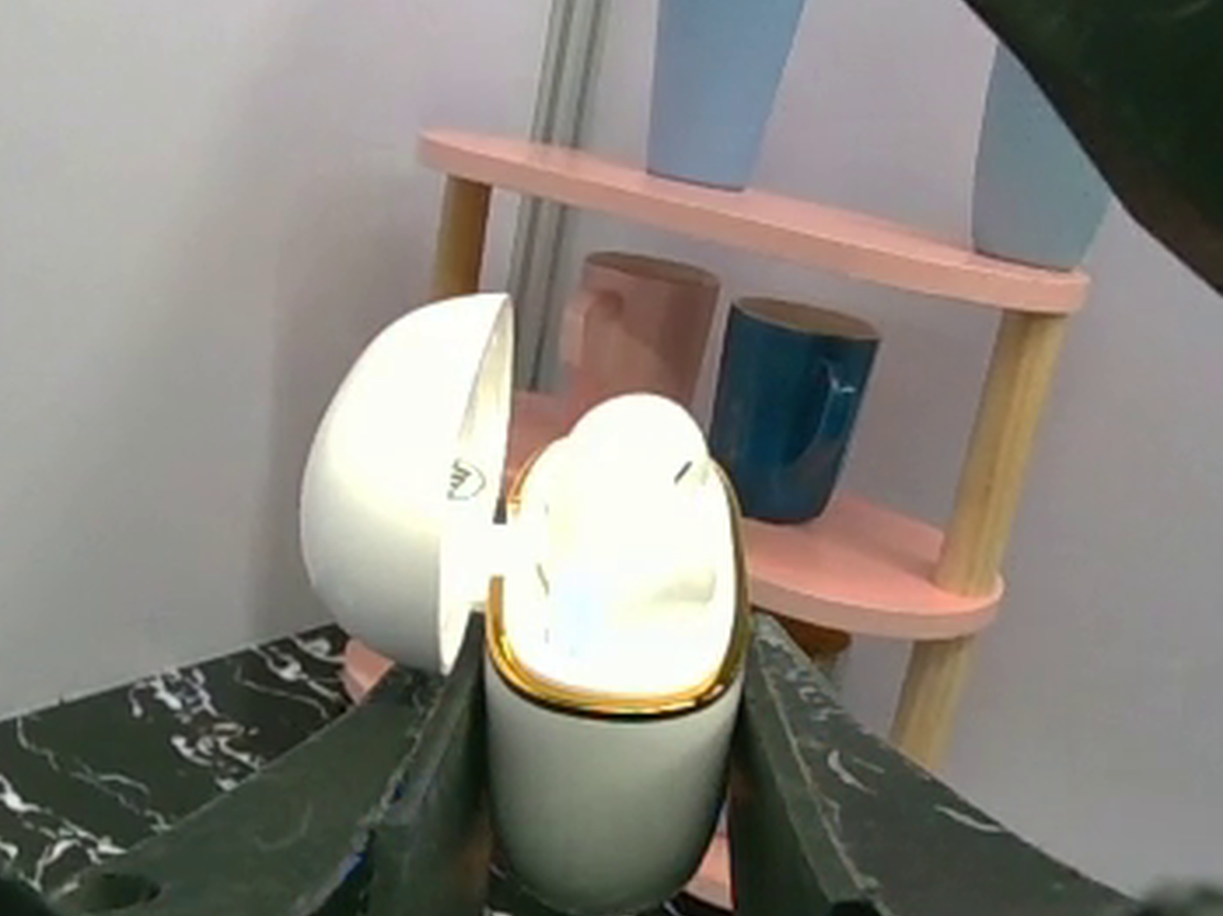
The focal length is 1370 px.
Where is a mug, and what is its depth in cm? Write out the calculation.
Position in the image: (794, 358)
Edges: (716, 395), (852, 429)
Size in the image = √((852 - 716)² + (429 - 395)²) = 140 px
Actual size ≈ 7.6 cm
Distance = focal length · actual size / size in the image = 1370 · 7.6 / 140 = 74.4 cm
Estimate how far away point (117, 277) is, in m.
0.750
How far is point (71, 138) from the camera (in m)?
0.700
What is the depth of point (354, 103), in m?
0.845
